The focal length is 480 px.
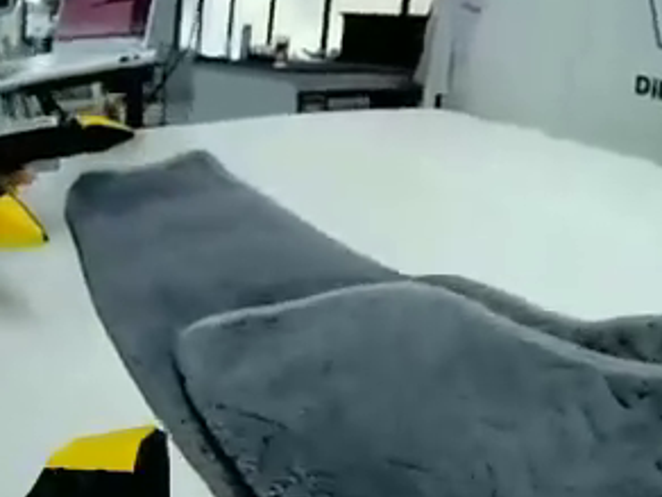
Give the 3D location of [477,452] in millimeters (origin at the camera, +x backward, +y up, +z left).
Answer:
(-154, -73, -49)

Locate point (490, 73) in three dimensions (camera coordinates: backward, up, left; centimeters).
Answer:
(-261.2, 104.5, -92.6)

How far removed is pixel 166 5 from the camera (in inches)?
243.56

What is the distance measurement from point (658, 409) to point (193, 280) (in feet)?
0.86

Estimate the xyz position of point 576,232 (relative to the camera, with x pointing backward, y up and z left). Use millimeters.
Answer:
(-422, 14, -237)

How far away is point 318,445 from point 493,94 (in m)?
2.84

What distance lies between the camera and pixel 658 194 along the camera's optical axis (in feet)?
1.98

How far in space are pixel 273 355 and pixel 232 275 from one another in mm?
108

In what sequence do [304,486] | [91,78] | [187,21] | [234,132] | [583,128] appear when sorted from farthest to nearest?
1. [187,21]
2. [583,128]
3. [234,132]
4. [91,78]
5. [304,486]

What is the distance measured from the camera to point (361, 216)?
1.405 ft

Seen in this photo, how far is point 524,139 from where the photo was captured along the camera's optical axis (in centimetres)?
91.9

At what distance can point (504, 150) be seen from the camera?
77.8 cm

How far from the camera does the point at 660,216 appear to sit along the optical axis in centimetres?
49.6

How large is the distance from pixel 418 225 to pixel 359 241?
0.230 ft

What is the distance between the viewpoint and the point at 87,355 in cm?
22.6

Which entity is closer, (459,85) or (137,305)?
(137,305)

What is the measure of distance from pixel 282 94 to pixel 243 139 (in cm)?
177.2

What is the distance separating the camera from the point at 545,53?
2385 millimetres

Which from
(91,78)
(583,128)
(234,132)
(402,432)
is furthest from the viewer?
(583,128)

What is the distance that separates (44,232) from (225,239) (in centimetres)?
14.3

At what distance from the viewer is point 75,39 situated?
27.16 inches

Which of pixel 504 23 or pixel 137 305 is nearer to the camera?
pixel 137 305

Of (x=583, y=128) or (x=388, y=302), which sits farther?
(x=583, y=128)
